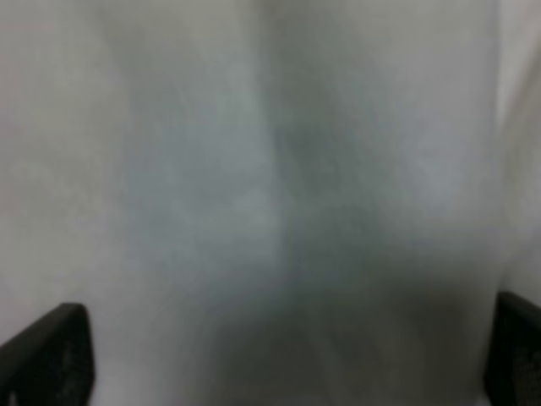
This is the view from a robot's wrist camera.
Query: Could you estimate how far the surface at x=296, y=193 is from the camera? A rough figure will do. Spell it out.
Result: One hundred eleven millimetres.
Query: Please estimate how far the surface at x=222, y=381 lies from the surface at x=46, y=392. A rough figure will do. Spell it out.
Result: Forty-two millimetres.
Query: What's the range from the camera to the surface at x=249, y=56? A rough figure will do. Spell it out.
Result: One hundred one millimetres.
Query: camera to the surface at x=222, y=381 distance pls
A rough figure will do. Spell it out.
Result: One hundred twenty-five millimetres.
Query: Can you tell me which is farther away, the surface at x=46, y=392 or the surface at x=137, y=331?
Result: The surface at x=137, y=331.
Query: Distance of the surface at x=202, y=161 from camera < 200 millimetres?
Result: Yes.
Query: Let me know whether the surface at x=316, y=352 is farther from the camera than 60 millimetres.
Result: Yes.
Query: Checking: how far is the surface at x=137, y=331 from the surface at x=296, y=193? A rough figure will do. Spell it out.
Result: Fifty millimetres.
